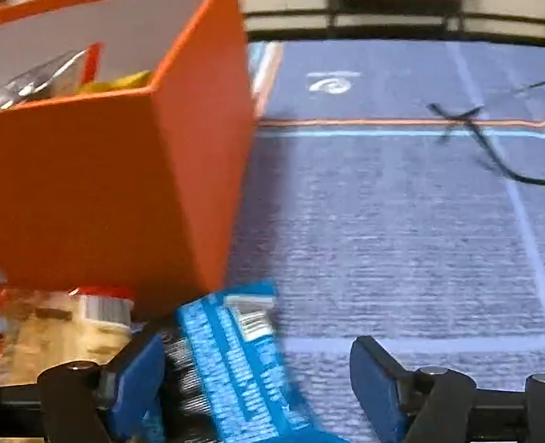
Input: what is distance of the point at (x=490, y=18) to the camera
[cm]
Output: 125.3
Input: In this picture, how far from the camera is the orange box seen at (x=9, y=194) (cm)?
Output: 16.7
Input: Of the point at (x=283, y=47) and the blue packet seen at (x=242, y=380), which one is farther from the camera?
Output: point at (x=283, y=47)
Input: What's the depth to the point at (x=91, y=414) (cm)?
Output: 7.6
Input: How distant is the blue checked desk seen at (x=456, y=243) from the orange box seen at (x=9, y=194) (cm)?
Output: 18.9
